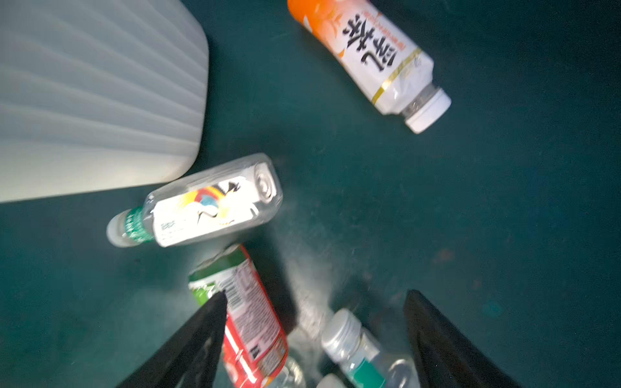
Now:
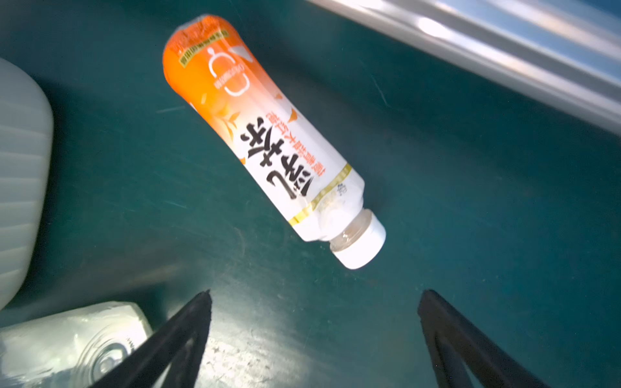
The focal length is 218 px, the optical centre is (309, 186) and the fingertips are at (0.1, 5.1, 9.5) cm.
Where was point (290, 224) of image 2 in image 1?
[373, 102]
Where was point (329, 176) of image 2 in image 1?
[408, 50]
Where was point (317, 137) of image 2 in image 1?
[398, 28]
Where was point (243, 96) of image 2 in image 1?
[345, 1]
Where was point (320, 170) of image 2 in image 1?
[401, 47]
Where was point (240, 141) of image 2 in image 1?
[342, 35]
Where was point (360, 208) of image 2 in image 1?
[430, 79]
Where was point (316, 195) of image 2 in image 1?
[398, 65]
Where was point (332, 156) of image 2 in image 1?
[409, 39]
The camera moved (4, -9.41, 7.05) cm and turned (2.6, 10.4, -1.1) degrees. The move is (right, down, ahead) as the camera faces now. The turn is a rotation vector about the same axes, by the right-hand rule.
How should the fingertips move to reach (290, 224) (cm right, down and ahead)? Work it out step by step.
Match in image 1: (373, 102)
Lens distortion: small, but non-square pixels can throw off triangulation
Estimated depth ≈ 14.9 cm
Right of the camera ≈ -1.3 cm
Down from the camera ≈ 2.4 cm
Offset = (right, down, depth) - fingertips = (-1.3, 2.4, 14.9) - (0.1, 5.1, 9.5) = (-1.4, -2.7, 5.4) cm
Between the fingers? no
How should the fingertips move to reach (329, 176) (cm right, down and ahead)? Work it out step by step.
Match in image 1: (408, 50)
Lens distortion: small, but non-square pixels can throw off triangulation
Estimated depth ≈ 13.7 cm
Right of the camera = (x - centre x) * depth / focal length = (329 - 309) * 13.7 / 218 = 1.3 cm
Down from the camera = (y - centre y) * depth / focal length = (176 - 186) * 13.7 / 218 = -0.6 cm
Offset = (right, down, depth) - fingertips = (1.3, -0.6, 13.7) - (0.1, 5.1, 9.5) = (1.2, -5.7, 4.2) cm
Between the fingers? no
